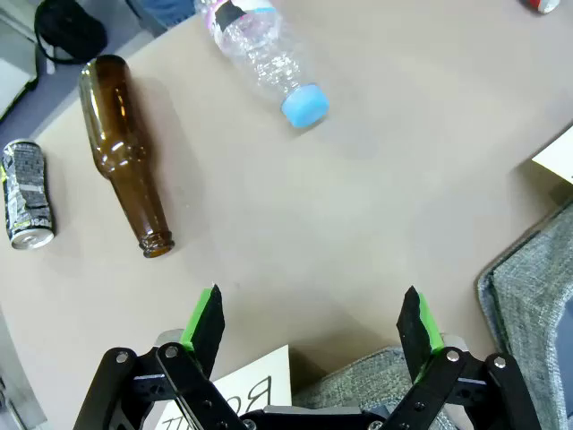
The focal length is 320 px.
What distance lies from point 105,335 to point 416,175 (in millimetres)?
311

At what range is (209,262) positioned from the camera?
0.253 meters

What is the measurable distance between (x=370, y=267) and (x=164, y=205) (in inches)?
6.92

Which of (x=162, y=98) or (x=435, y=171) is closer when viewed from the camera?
(x=435, y=171)

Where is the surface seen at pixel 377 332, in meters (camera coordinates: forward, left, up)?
(0.228, -0.067, -0.084)

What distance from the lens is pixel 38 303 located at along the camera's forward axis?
0.931ft

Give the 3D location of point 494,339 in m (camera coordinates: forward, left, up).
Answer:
(0.207, -0.163, -0.093)

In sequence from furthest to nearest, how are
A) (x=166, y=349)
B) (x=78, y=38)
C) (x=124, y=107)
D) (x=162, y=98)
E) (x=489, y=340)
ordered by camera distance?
(x=78, y=38)
(x=162, y=98)
(x=124, y=107)
(x=489, y=340)
(x=166, y=349)

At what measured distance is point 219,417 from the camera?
70 millimetres

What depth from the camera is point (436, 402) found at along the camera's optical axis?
7.2 centimetres

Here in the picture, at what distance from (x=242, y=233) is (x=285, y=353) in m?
0.097

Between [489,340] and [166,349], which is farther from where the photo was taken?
[489,340]

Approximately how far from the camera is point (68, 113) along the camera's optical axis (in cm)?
29.9

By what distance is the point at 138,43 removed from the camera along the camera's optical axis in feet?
4.507

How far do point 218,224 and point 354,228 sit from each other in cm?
10.7

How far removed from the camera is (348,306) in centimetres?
23.3

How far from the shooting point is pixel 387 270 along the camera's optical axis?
0.231m

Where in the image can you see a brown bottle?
[125,152]
